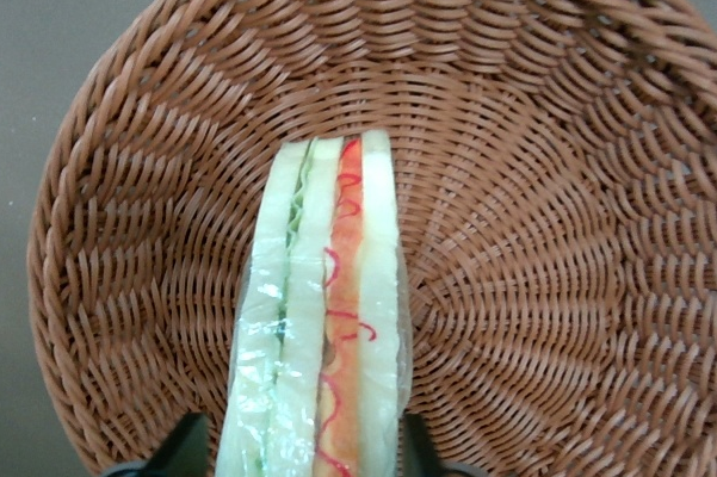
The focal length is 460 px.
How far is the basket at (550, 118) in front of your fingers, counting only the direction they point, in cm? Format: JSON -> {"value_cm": 5.4}
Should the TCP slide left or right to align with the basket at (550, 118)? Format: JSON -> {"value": "right"}
